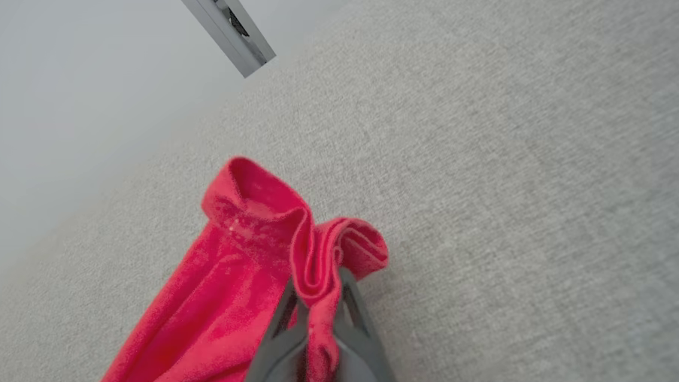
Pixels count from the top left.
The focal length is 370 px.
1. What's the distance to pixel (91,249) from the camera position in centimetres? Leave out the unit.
27.7
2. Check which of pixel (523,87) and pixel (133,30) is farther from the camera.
pixel (133,30)
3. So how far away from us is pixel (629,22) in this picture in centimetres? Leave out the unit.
16.0
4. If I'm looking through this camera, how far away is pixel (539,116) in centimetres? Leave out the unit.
14.9
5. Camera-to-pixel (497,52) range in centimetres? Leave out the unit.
18.4
